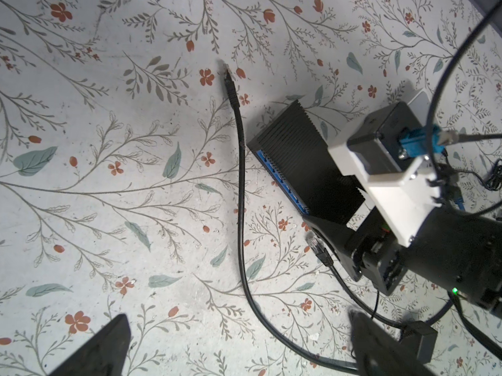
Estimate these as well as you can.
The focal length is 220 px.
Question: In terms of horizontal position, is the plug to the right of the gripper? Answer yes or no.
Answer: Yes.

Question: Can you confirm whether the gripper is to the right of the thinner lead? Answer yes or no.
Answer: No.

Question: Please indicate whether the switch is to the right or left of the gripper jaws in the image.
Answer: Right.

